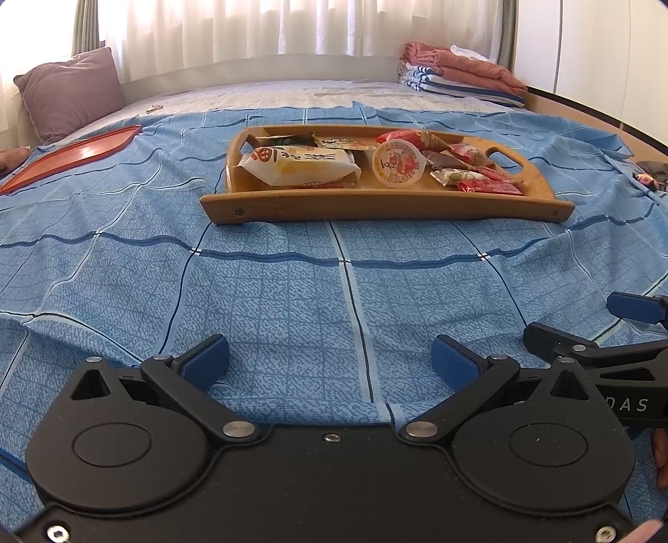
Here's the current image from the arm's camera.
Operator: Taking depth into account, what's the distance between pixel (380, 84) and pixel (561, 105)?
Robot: Roughly 85.6 centimeters.
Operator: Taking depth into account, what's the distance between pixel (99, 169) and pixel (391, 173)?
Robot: Roughly 43.2 centimeters.
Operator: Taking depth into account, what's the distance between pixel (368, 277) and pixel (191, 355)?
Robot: Roughly 11.7 centimeters.
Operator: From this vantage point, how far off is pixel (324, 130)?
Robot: Roughly 42.8 centimeters.
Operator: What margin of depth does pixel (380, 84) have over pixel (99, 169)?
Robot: Roughly 92.7 centimeters.
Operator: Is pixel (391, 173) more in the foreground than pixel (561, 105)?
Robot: Yes.
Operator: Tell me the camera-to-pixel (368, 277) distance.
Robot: Roughly 19.0 centimeters.
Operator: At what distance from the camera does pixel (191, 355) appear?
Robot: Roughly 10.3 centimeters.
